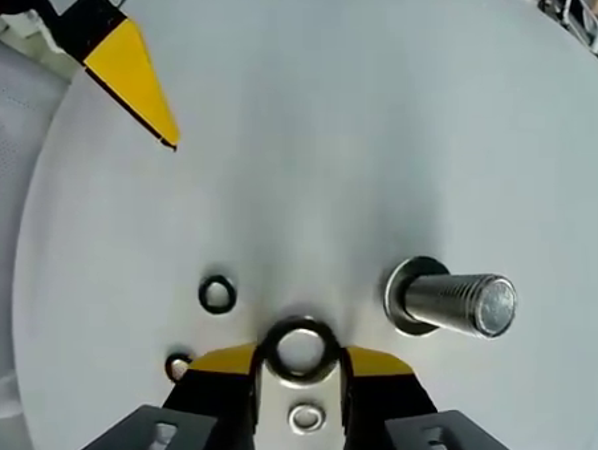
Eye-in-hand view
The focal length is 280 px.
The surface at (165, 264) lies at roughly 125mm from the camera.
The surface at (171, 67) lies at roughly 147mm from the camera.
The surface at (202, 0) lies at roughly 160mm from the camera.
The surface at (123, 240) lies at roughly 127mm from the camera.
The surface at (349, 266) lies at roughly 126mm from the camera.
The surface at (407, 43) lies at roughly 153mm from the camera.
